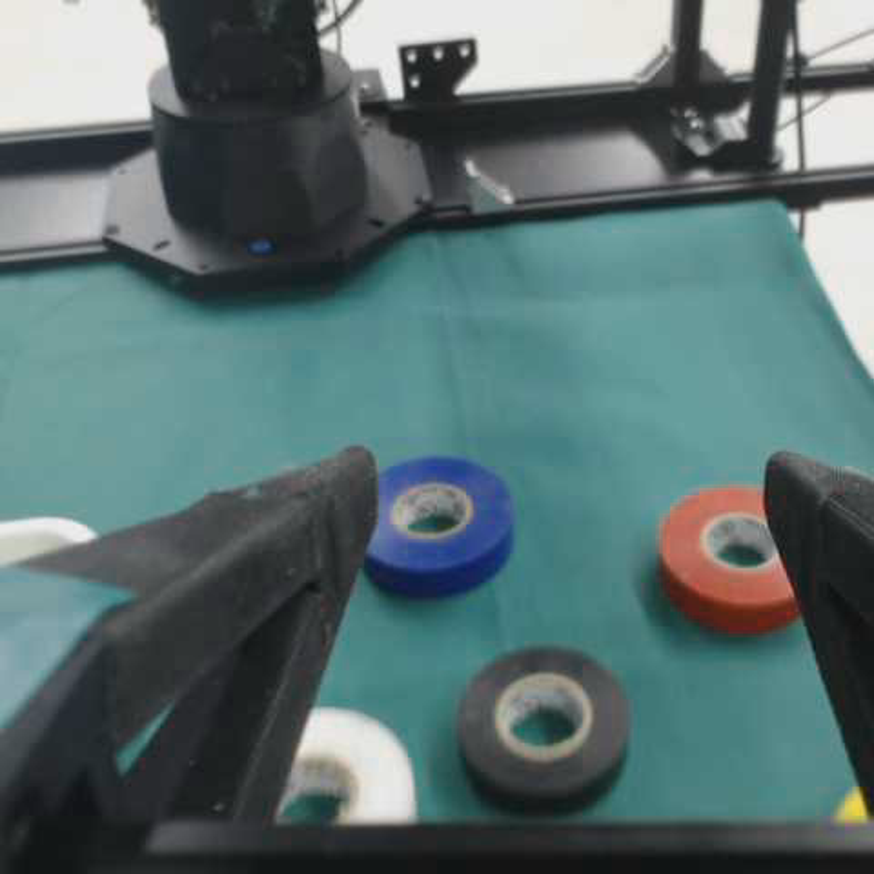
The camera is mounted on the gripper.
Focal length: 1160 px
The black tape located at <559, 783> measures 65 mm across.
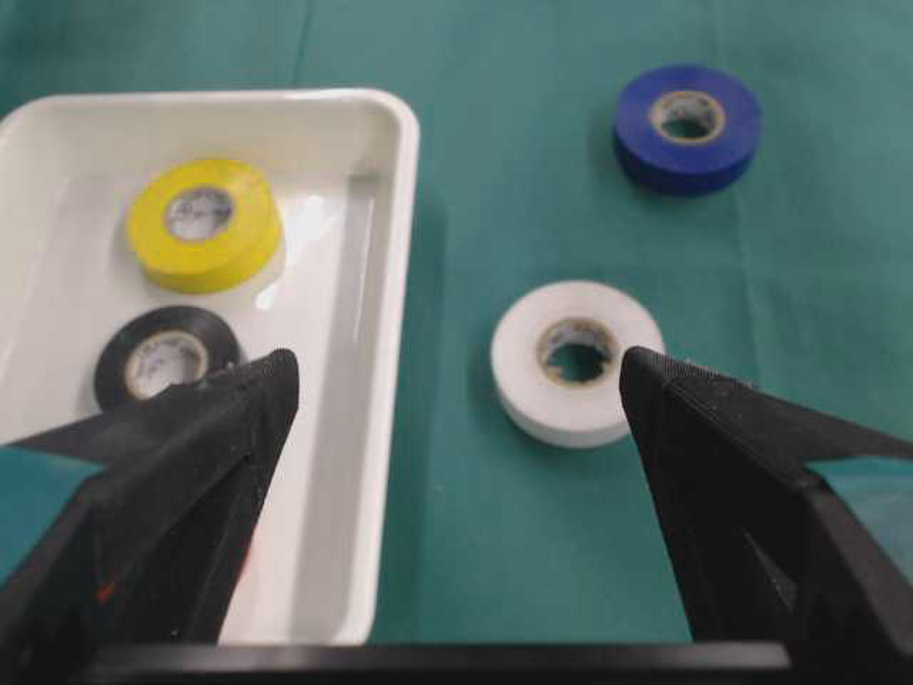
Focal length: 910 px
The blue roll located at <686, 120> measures 72 mm across.
